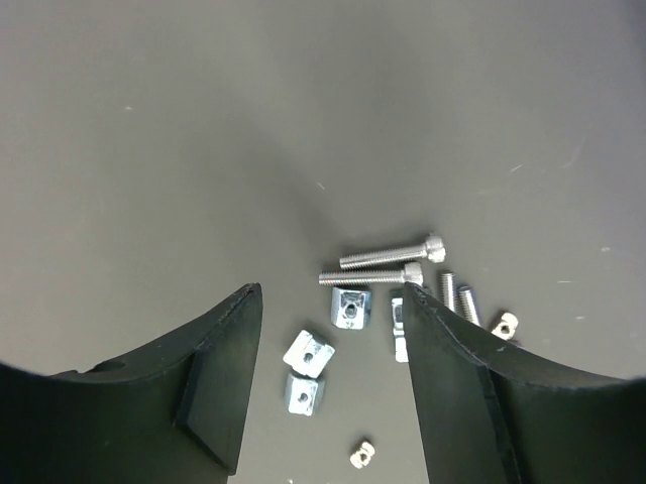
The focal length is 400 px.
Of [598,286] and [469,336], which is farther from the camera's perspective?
[598,286]

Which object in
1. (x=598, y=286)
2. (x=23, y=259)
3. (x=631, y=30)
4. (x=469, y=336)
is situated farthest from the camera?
(x=23, y=259)

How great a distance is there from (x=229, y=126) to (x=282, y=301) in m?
0.088

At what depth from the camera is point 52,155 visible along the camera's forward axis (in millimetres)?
193

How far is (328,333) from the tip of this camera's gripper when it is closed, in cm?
5.6

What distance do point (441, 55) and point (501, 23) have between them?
0.027 meters

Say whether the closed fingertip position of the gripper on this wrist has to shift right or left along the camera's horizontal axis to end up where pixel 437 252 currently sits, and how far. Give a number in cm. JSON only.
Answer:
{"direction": "right", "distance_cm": 4.8}

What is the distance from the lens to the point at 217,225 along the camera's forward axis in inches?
7.58

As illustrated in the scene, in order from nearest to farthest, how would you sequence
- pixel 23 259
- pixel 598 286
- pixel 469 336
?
pixel 469 336, pixel 598 286, pixel 23 259

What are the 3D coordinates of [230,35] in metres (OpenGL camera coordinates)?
(-0.044, 0.093, -0.176)

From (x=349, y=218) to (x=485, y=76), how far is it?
0.282 ft

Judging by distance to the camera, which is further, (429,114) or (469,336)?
(429,114)

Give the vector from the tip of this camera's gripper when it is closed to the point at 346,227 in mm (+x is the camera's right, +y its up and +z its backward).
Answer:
(8, 26, -38)

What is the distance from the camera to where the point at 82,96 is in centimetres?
18.6

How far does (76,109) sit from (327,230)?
135mm

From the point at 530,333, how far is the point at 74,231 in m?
0.234

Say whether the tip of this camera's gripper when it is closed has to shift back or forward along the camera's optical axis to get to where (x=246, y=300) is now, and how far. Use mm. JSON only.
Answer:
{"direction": "back", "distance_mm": 25}

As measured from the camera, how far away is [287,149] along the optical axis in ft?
0.601

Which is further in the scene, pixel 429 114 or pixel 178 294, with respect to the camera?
pixel 178 294

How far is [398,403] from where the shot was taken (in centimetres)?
20.3

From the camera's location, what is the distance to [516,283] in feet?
0.610

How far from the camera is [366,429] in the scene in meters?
0.207

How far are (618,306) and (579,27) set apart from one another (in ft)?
0.413

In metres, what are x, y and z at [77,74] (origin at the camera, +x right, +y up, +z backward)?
(-0.119, 0.080, -0.185)

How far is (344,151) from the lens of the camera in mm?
181

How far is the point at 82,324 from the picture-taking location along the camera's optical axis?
0.686 feet

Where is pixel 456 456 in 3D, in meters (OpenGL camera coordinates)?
(0.027, -0.046, -0.083)
